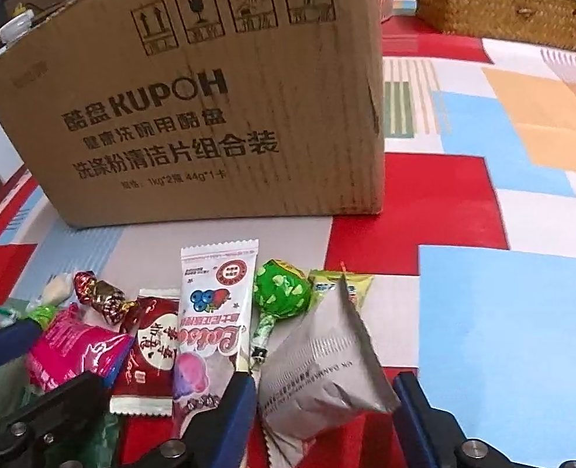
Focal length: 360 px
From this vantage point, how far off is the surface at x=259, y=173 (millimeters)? 181 millimetres
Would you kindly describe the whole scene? Several small, colourful wrapped items lie on a patterned cloth with red, white, blue and peach patches. A brown cardboard box with black printing stands behind them. Dark gripper parts reach in from the bottom of the view, around a shiny silvery wrapper.
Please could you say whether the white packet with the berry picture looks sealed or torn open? It looks sealed.
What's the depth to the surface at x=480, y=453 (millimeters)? 62 millimetres
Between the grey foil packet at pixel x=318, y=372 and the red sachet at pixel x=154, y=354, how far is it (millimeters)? 78 millimetres
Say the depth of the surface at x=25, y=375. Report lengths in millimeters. 168 millimetres
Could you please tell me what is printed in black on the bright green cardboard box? The cardboard box is actually brown, and it has the name KUPOH and Chinese text printed on it.
